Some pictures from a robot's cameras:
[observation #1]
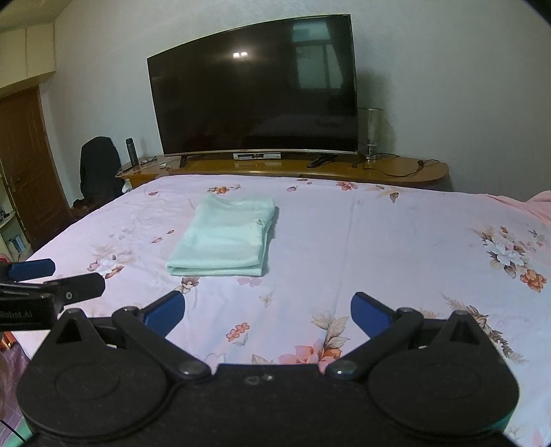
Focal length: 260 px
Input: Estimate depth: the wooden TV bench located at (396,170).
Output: 108.0 cm.
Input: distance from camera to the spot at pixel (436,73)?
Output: 94.9 cm.
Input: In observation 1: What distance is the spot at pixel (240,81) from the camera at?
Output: 112.1 cm.
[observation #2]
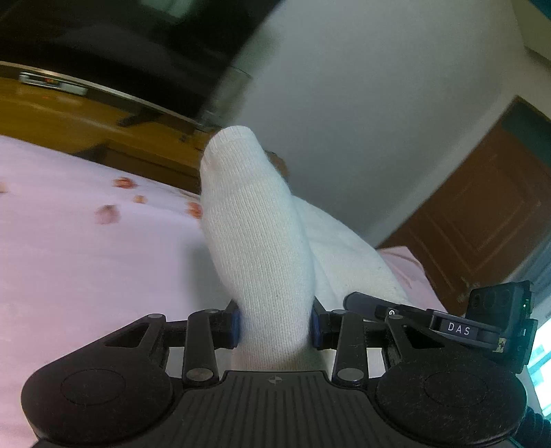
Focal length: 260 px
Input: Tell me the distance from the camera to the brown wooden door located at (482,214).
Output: 130.8 cm.
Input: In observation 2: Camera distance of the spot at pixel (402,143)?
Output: 135.4 cm.
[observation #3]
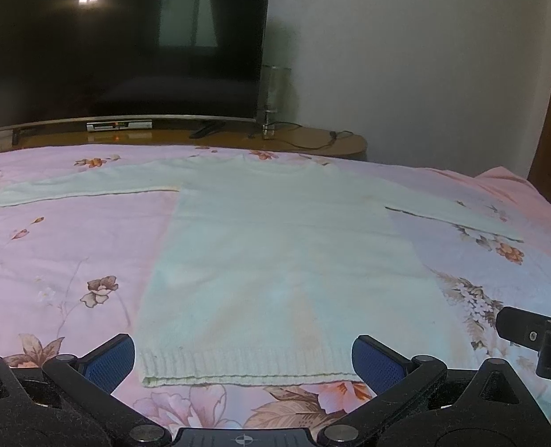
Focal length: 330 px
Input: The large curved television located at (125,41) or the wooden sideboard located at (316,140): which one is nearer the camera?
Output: The large curved television.
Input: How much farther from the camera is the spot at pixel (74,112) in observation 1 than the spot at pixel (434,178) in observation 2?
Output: 31.3 cm.
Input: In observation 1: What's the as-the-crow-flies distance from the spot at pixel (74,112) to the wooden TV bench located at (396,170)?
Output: 297.7 cm.
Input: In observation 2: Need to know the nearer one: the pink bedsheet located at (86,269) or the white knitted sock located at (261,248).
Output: The white knitted sock.
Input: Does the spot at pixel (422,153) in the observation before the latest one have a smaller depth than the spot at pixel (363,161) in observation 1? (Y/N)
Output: N.
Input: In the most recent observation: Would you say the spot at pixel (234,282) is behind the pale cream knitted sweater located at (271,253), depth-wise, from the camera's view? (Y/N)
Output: N.
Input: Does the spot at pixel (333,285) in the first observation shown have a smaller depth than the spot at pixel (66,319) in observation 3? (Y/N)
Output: N.
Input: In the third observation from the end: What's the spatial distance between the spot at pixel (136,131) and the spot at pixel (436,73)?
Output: 215.9 cm.
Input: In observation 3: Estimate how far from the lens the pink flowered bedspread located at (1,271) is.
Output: 31.8 cm.
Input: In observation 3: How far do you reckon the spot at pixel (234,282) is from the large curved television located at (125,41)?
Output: 107.3 cm.
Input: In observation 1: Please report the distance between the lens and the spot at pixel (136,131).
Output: 179.9 cm.
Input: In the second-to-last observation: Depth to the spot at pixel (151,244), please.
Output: 32.1 cm.
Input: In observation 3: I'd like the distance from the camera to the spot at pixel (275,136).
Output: 125.7 cm.
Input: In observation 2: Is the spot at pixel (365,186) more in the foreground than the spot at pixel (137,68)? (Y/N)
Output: N.
